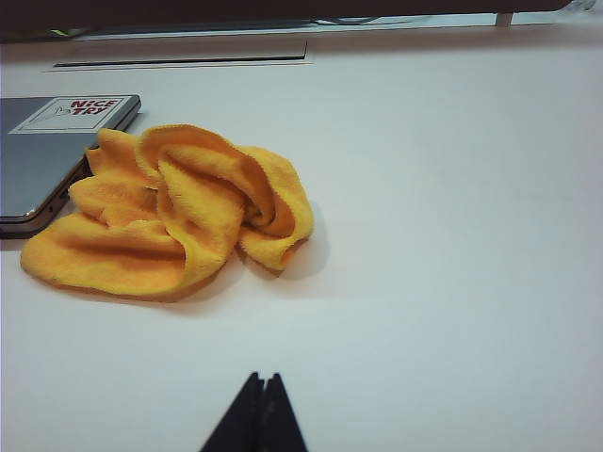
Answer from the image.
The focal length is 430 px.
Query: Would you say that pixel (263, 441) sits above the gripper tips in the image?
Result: no
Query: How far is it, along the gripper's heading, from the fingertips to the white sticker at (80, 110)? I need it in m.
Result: 0.377
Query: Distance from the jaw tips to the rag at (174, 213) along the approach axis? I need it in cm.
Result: 18.8
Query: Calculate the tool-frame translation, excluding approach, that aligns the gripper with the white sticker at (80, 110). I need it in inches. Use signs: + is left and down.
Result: +9.2, +2.0
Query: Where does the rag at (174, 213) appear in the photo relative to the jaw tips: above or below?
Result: above
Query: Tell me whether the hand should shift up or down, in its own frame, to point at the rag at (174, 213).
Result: down
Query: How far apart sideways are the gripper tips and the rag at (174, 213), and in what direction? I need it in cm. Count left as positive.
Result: +8.5
